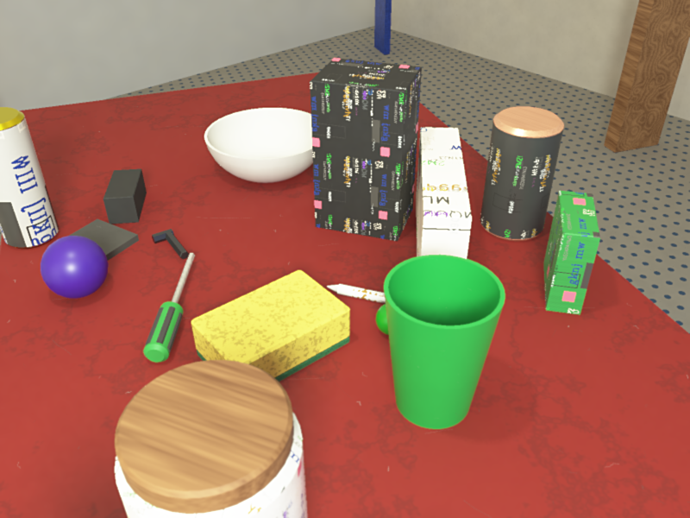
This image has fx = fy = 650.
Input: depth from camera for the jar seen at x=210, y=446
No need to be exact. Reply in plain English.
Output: 28 centimeters, roughly.
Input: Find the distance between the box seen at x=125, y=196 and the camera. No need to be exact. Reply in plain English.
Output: Estimated at 69 centimeters.
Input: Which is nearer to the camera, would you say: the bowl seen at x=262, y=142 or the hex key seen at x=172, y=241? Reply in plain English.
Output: Going with the hex key.
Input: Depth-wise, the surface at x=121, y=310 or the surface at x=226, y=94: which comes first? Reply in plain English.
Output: The surface at x=121, y=310 is in front.
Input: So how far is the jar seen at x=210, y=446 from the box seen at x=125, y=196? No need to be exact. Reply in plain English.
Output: 47 centimeters
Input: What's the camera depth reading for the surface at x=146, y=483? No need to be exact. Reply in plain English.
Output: About 27 centimeters from the camera.
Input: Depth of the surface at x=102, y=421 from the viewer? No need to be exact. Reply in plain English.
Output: It's roughly 48 centimeters from the lens.
